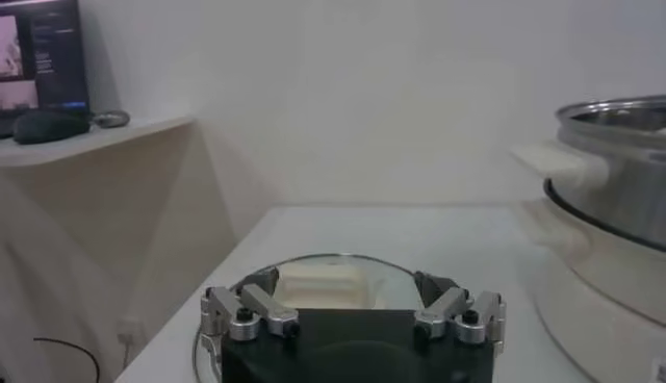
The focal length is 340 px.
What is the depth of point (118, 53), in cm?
69.0
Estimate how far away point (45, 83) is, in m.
0.676
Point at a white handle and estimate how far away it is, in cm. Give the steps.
Location: (563, 163)
Opposite edges: (515, 148), (607, 178)
Apparent size = √((607 − 515)² + (178 − 148)²) = 97 px
True size ≈ 7.5 cm
Depth = focal length × true size ÷ apparent size = 340 × 7.5 ÷ 97 = 26.3 cm
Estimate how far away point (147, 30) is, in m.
0.664
